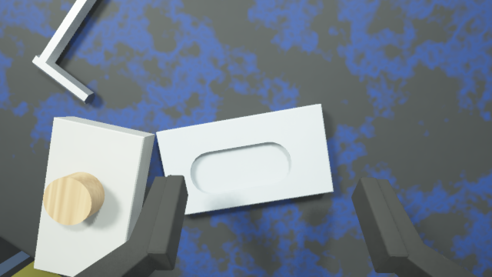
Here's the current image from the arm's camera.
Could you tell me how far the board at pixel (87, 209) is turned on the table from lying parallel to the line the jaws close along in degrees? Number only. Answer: 79
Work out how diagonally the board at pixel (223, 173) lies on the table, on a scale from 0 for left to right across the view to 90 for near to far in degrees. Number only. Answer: 10
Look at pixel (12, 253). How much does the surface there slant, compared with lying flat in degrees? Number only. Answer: 90
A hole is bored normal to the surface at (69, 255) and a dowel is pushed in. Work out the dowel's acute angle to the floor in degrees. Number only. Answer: 90
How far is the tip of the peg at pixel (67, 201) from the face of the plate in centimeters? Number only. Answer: 1
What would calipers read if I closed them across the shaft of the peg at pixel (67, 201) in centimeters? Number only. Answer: 2
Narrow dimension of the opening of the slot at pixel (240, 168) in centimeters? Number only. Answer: 2
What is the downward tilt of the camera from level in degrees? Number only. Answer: 83
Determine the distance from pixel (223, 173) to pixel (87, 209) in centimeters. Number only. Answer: 6
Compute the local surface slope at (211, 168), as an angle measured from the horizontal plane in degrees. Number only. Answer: 0
